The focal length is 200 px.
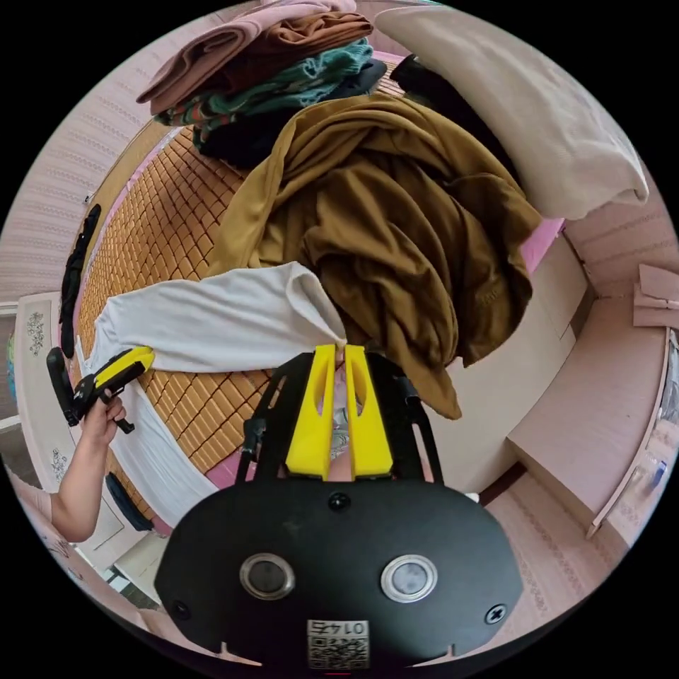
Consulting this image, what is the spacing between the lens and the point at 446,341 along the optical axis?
5.85 inches

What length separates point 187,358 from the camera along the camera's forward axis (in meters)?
0.237

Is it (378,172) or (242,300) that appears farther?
(242,300)

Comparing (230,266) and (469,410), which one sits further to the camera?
(469,410)

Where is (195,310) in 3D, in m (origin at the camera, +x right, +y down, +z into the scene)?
(-0.199, -0.048, 0.223)

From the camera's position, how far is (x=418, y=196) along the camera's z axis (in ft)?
0.415

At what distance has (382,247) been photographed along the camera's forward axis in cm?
13.7

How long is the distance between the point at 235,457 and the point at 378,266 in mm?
319

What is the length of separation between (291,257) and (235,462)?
12.06 inches

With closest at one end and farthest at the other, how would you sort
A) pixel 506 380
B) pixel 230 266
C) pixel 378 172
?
pixel 378 172 < pixel 230 266 < pixel 506 380

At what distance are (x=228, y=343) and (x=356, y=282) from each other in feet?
0.566

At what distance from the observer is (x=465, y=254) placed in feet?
0.417

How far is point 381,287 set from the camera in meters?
0.144

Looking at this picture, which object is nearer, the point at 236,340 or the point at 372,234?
the point at 372,234

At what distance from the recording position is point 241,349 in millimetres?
219

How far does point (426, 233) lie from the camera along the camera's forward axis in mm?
133

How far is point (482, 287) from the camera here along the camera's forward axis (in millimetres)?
130

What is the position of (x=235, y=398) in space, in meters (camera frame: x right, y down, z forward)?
(-0.142, 0.070, 0.236)

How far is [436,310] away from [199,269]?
0.986 feet

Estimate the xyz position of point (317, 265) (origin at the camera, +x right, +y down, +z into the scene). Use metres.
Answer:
(-0.020, -0.067, 0.158)

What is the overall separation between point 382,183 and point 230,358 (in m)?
0.246

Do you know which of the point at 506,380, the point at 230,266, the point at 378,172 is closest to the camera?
the point at 378,172

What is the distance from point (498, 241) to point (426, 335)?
0.325ft
